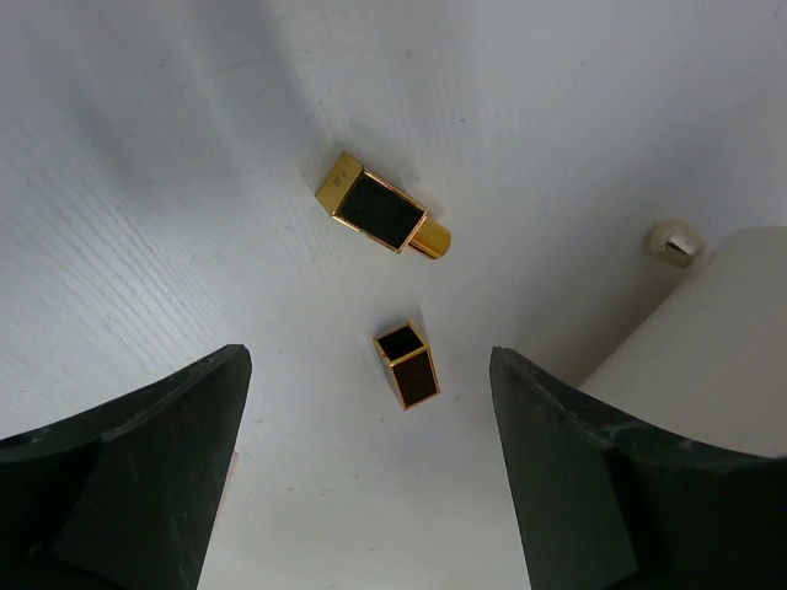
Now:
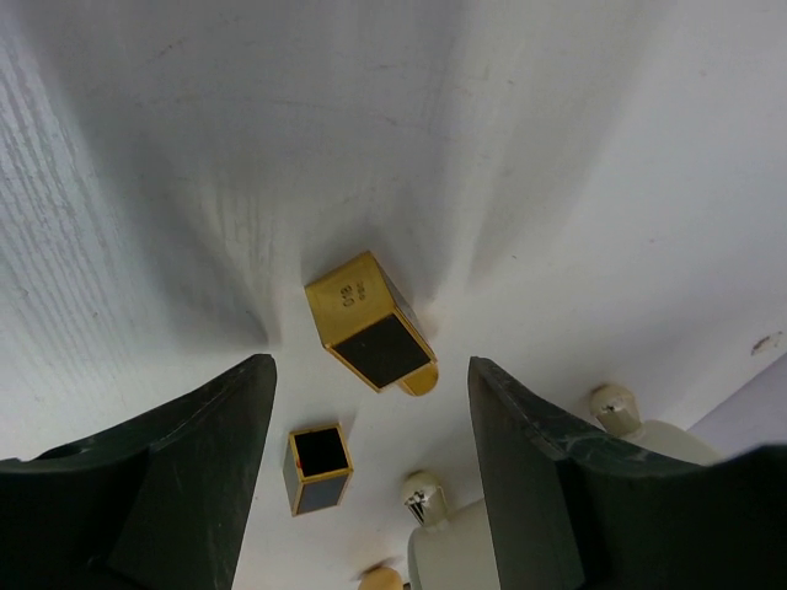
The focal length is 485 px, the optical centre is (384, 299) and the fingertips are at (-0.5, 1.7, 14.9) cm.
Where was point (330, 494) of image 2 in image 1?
[425, 381]
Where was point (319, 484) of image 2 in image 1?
[405, 367]
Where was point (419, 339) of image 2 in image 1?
[399, 192]
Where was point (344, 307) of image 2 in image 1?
[336, 188]
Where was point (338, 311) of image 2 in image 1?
[334, 192]
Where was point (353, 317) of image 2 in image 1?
[341, 189]
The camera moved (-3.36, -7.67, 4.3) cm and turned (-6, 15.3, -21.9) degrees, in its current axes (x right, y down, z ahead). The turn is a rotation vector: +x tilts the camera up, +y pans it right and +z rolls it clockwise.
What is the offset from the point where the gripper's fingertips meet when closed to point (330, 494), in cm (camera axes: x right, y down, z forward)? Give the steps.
Match in image 1: (425, 381)
Lens distortion: small
Without the rotation = (425, 381) rotated by (6, -15.3, 21.9) degrees = (273, 316)
Disparity in y = 316 - 494 = -178 px
Pixels from centre = 316 - 299 = 17 px
Depth = (focal length * move down - pixels from centre * move ahead) / disparity = (485 * (-7.67) - 17 * 4.3) / (-178) = (-3719.95 - 73.1) / (-178) = -3793.05 / (-178) = 21.3 cm
Right of the camera = (x - centre x) * depth / focal length = (330 - 384) * 21.3 / 485 = -2.4 cm
Down from the camera = (y - centre y) * depth / focal length = (494 - 299) * 21.3 / 485 = 8.6 cm
From the fingertips = (right, down, depth) - fingertips = (-2.4, 8.6, 21.3) - (-0.5, 1.7, 14.9) = (-1.9, 6.9, 6.4) cm
Between the fingers? no
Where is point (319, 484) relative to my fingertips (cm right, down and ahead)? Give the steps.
Match in image 1: (405, 367)
Lens distortion: small
Without the rotation = (405, 367) rotated by (6, -15.3, 21.9) degrees = (259, 296)
Disparity in y = 296 - 484 = -188 px
Pixels from centre = 296 - 299 = -3 px
Depth = (focal length * move down - pixels from centre * move ahead) / disparity = (485 * (-7.67) - (-3) * 4.3) / (-188) = (-3719.95 - (-12.9)) / (-188) = -3707.05 / (-188) = 19.7 cm
Right of the camera = (x - centre x) * depth / focal length = (319 - 384) * 19.7 / 485 = -2.6 cm
Down from the camera = (y - centre y) * depth / focal length = (484 - 299) * 19.7 / 485 = 7.5 cm
From the fingertips = (right, down, depth) - fingertips = (-2.6, 7.5, 19.7) - (-0.5, 1.7, 14.9) = (-2.1, 5.8, 4.8) cm
Between the fingers? no
